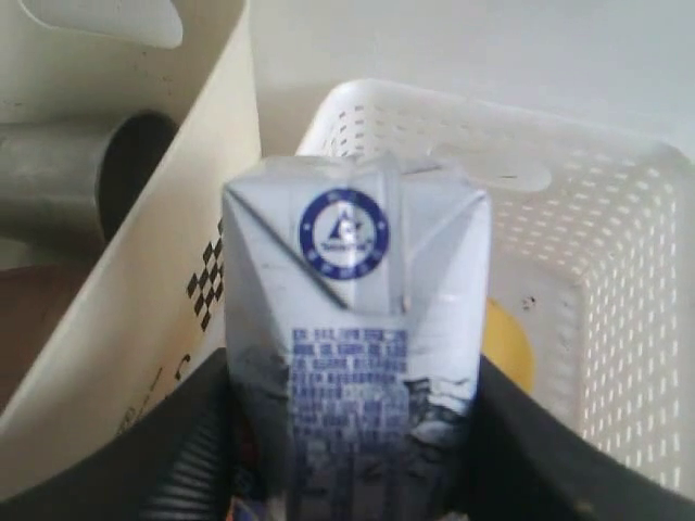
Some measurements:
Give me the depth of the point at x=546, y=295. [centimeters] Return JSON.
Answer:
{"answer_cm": 26.5}
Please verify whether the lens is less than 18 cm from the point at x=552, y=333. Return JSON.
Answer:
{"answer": false}
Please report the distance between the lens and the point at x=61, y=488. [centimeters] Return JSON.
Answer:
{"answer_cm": 6.7}
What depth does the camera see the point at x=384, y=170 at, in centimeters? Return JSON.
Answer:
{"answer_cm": 8.6}
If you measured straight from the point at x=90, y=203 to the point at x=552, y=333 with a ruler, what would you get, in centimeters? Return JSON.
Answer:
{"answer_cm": 21.3}
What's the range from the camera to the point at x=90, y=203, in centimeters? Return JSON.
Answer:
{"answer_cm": 22.1}
